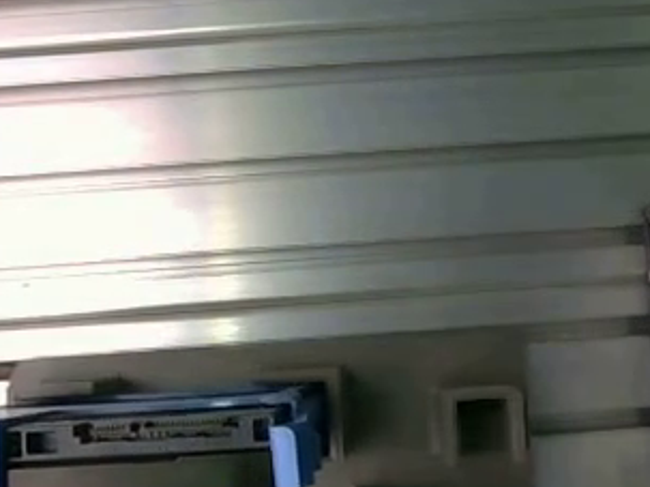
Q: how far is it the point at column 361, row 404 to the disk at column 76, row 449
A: approximately 16.7cm
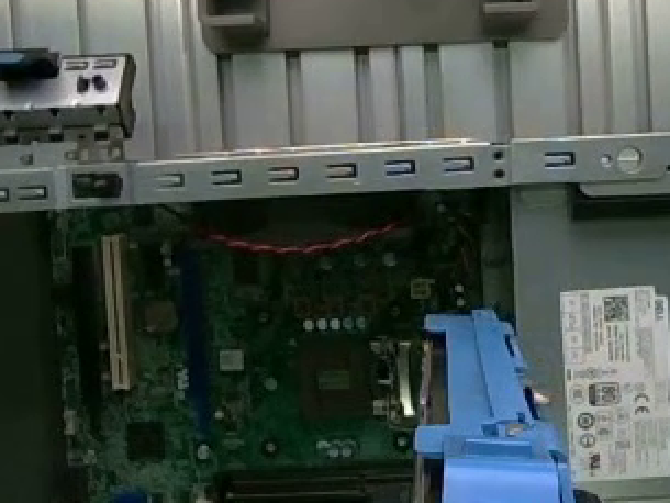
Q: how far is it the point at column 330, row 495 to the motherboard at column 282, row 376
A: approximately 7.3cm
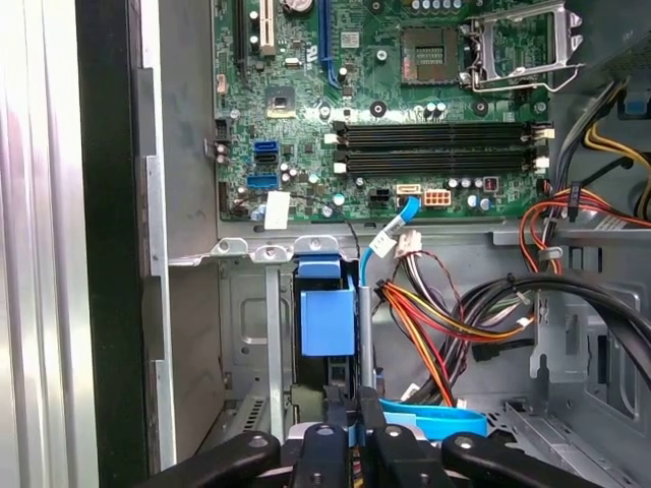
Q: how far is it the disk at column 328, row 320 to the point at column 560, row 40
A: approximately 25.5cm
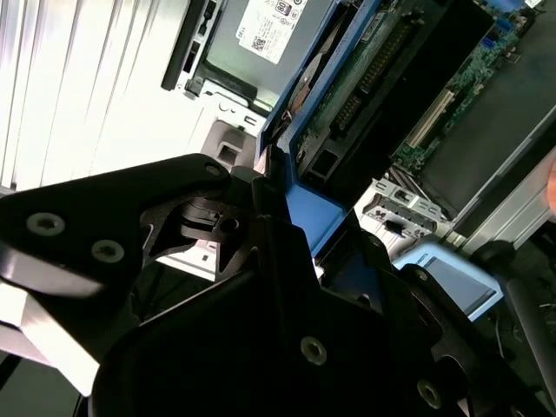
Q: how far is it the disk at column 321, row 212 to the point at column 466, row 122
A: approximately 41.7cm
